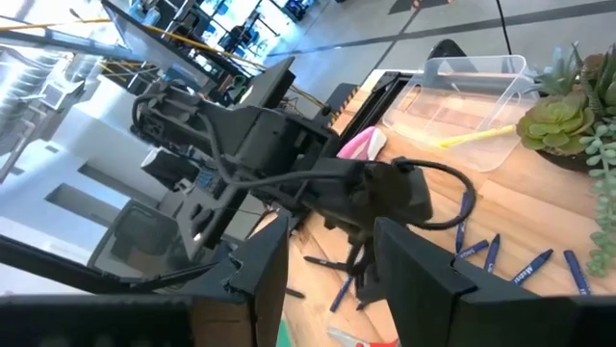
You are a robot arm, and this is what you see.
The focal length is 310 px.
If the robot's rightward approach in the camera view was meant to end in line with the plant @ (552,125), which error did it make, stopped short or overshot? stopped short
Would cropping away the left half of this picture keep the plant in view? yes
